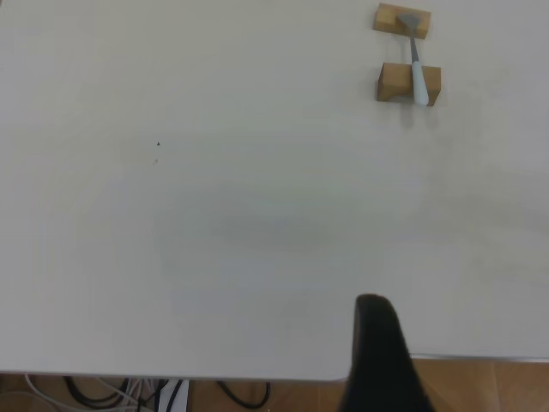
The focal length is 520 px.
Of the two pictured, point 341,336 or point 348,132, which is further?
point 348,132

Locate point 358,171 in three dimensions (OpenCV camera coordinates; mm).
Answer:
(82, -43, 549)

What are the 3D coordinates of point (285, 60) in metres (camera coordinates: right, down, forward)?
(0.006, -0.176, 0.611)

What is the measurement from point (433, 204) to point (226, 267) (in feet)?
0.715

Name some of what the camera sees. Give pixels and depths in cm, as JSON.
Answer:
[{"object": "brownish floor", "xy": [480, 384], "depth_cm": 140.0}]

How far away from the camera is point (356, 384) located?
0.088 meters

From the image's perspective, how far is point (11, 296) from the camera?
496 millimetres

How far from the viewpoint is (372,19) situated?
2.086 feet

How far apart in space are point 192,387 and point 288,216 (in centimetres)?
94.4

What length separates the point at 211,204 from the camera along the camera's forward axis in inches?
21.05

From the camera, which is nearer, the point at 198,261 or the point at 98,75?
the point at 198,261

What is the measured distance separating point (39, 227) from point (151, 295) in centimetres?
13.7

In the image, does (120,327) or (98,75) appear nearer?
(120,327)

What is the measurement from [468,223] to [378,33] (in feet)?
0.841

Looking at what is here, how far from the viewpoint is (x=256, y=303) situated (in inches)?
19.38

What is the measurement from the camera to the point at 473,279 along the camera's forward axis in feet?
1.645

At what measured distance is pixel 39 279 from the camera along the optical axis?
1.650 feet

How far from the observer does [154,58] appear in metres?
0.613
